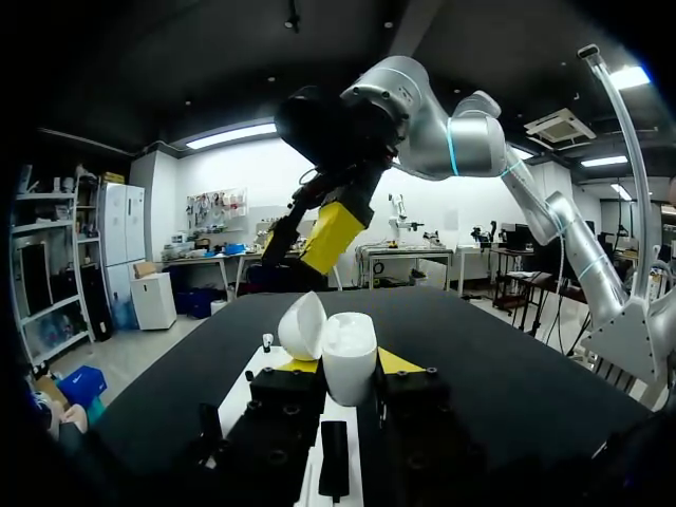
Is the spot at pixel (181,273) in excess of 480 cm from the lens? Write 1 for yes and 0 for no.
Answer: 0
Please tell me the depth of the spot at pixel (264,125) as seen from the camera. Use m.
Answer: 2.352 m
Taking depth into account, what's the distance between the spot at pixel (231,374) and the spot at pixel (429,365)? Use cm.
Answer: 29.4 cm
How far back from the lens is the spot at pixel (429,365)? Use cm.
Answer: 29.6 cm
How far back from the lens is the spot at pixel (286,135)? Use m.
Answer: 0.177 m
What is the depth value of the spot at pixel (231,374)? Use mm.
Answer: 265 mm
